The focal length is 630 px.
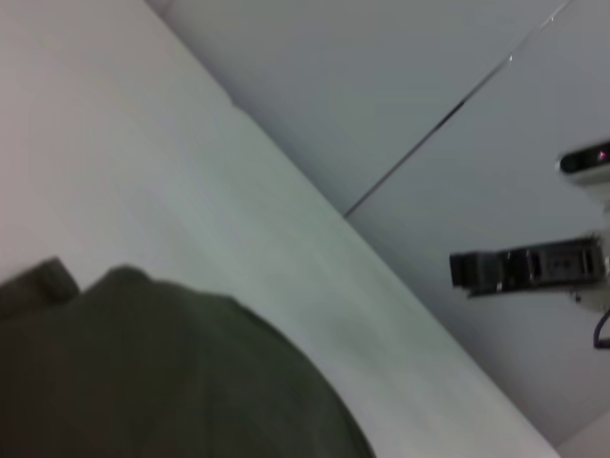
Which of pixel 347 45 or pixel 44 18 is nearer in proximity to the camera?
pixel 44 18

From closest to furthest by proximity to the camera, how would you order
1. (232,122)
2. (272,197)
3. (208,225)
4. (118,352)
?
(118,352)
(208,225)
(272,197)
(232,122)

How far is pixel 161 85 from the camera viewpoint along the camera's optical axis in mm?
654

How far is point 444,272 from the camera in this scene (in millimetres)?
805

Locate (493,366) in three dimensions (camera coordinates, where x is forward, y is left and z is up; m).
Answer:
(0.791, -0.235, -0.171)

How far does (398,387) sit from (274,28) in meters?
0.532

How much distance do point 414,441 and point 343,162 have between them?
0.451m

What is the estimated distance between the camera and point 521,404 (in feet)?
2.563

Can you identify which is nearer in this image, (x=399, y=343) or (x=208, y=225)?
(x=208, y=225)

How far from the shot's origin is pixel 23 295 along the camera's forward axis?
27.6 cm

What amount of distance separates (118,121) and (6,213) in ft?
0.669

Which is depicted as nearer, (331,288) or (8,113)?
(8,113)

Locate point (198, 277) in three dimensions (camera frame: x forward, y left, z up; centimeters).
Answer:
(40.6, 6.9, -3.1)

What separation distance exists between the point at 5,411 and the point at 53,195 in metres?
0.160

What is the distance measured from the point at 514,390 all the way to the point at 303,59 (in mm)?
500

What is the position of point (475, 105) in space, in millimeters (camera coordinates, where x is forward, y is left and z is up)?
(774, -208, 151)

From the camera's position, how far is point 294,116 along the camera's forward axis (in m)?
0.850

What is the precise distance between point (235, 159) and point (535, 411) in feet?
1.573

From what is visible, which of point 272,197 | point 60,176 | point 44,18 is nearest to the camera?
point 60,176

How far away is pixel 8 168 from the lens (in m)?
0.344

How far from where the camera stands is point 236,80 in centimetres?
87.2

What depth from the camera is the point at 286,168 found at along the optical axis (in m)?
0.770

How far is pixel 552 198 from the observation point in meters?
0.757
